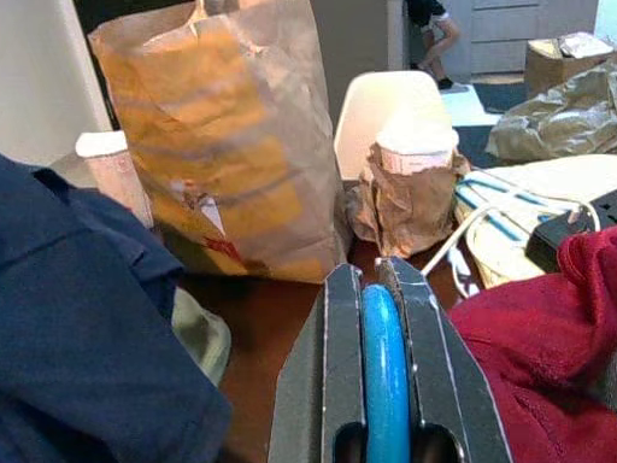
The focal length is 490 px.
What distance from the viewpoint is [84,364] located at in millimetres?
277

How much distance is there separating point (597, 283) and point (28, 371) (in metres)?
0.268

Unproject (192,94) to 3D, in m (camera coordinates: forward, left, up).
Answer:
(0.386, 0.090, 0.107)

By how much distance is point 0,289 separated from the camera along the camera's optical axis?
0.268 meters

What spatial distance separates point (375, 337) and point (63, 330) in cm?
25.1

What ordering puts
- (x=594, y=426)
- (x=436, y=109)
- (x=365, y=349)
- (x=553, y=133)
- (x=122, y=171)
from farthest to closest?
(x=553, y=133) → (x=436, y=109) → (x=122, y=171) → (x=594, y=426) → (x=365, y=349)

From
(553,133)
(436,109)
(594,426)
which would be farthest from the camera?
(553,133)

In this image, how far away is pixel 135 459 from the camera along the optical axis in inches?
10.50

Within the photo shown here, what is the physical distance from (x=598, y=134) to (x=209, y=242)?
1.387 m

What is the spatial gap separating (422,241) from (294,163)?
174 millimetres

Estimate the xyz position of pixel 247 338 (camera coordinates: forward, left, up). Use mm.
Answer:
(452, 54, -96)

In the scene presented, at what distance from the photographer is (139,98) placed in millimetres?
389

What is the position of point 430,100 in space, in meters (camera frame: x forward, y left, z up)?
(1.036, -0.265, 0.283)

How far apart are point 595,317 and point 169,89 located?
32.5 cm

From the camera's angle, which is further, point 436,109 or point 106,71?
point 436,109

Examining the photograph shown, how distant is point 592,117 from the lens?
144.5cm

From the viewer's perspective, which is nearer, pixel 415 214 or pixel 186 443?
pixel 186 443

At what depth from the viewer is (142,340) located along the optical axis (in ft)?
1.047

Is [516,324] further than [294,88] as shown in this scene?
No

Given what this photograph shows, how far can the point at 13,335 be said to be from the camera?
261 mm

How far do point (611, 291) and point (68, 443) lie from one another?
0.878ft

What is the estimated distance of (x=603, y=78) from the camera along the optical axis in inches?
58.55

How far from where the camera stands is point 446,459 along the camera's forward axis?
0.216 feet
